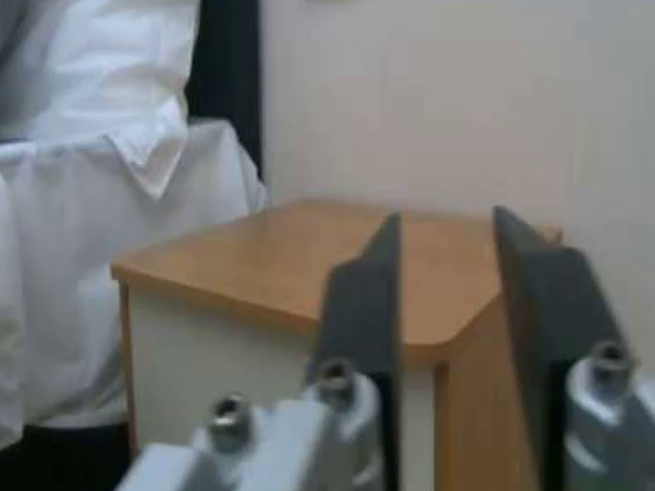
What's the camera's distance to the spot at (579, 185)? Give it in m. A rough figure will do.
Its depth is about 0.64 metres.
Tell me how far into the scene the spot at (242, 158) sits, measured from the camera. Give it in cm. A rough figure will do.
Roughly 90 centimetres.
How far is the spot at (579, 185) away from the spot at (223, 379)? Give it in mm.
Approximately 431 millimetres.
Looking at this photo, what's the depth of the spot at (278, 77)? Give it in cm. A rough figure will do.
90 centimetres or so.
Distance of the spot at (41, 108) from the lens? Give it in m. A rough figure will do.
Its depth is about 0.77 metres.
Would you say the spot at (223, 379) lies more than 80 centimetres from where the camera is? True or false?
False
